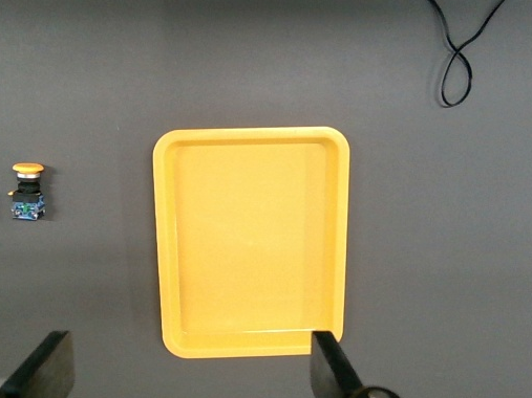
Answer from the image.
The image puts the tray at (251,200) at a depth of 0.584 m.
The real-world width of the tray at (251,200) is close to 0.264 m.
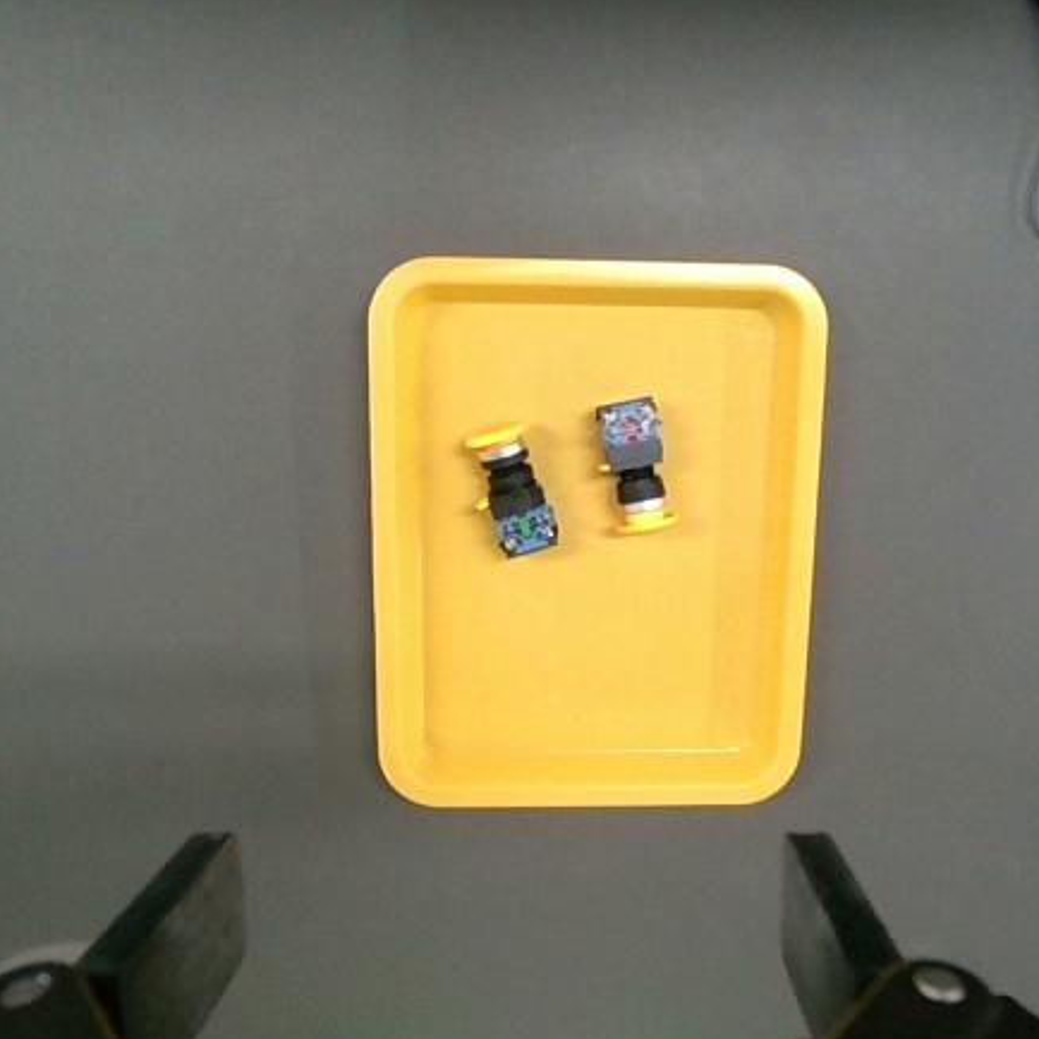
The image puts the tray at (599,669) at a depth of 0.600 m.
